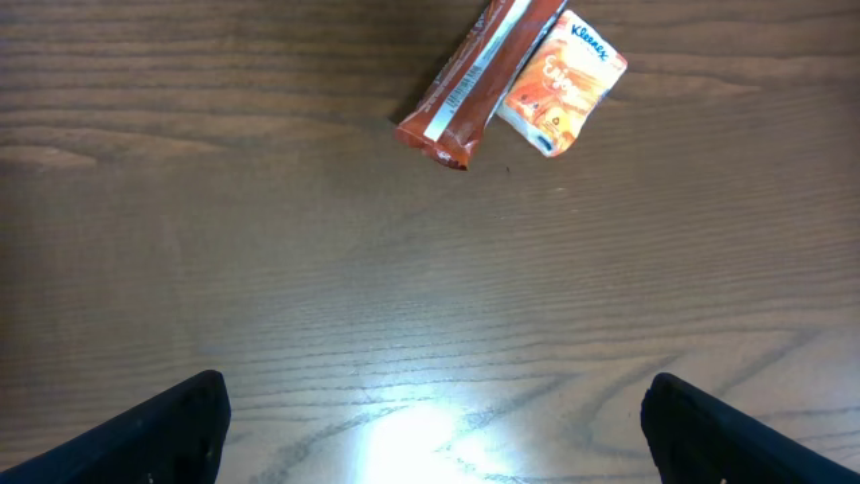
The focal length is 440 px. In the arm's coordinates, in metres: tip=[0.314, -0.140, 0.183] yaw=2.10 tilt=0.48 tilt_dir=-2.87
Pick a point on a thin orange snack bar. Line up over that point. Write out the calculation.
Thin orange snack bar: pixel (444, 127)
Where the gripper would land: (393, 297)
Offset right in the image: about 0.028 m
Offset up in the image: about 0.104 m
Image right, in the arm's axes = (cos(yaw), sin(yaw)) = (cos(2.10), sin(2.10)) = (-0.505, 0.863)
Image up, in the arm's axes = (-sin(yaw), cos(yaw)) = (-0.863, -0.505)
Move = offset right * image right + offset up * image up = 0.028 * (-0.505, 0.863) + 0.104 * (-0.863, -0.505) = (-0.104, -0.028) m
New position = tip + move = (0.314, -0.140) + (-0.104, -0.028) = (0.210, -0.168) m
Length of the move = sqrt((-0.104)^2 + (-0.028)^2) = 0.108 m
Lined up before moving (within 0.02 m)? 0.108 >= 0.02, so no
